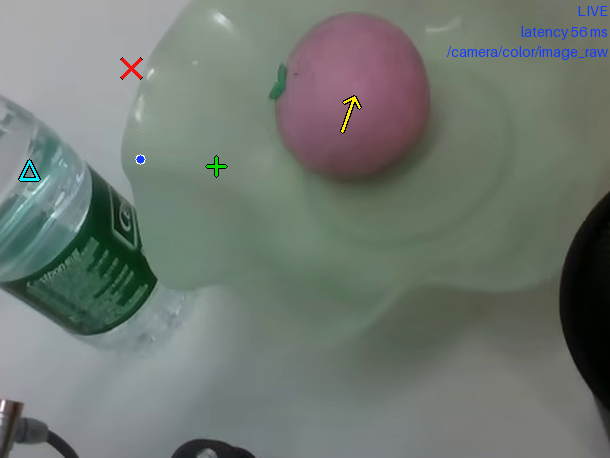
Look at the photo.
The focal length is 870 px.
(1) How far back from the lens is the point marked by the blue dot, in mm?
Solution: 368
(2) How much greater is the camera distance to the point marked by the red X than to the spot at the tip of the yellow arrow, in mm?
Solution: 142
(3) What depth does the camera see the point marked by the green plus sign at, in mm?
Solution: 390
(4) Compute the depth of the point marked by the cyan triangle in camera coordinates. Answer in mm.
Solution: 299
